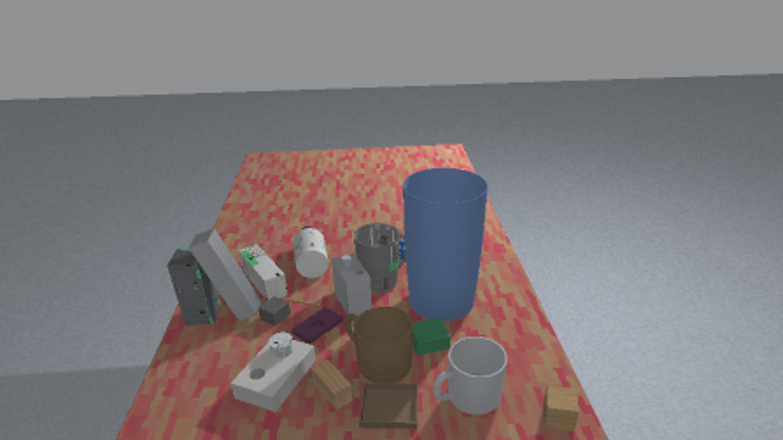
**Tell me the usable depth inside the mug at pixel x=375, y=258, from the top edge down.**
4 in.

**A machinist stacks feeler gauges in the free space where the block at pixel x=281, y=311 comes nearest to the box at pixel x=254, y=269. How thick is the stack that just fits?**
1 in.

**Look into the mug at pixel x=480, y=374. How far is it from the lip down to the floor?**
3 in.

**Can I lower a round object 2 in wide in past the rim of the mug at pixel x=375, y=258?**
Yes.

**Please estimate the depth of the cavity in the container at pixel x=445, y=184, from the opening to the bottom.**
9 in.

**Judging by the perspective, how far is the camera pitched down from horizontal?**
29°.

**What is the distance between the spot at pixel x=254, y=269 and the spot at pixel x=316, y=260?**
4 in.

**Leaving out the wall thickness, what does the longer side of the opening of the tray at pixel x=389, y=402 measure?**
3 in.

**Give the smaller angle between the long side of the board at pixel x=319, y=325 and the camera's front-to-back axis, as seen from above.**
42°.

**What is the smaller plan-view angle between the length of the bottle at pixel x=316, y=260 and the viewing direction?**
11°.

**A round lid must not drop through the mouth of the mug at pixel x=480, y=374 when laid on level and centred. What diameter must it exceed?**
3 in.

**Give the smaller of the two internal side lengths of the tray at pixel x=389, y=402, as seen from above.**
3 in.

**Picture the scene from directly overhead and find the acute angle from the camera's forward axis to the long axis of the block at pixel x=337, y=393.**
36°.

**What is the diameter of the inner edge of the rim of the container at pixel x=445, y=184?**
5 in.

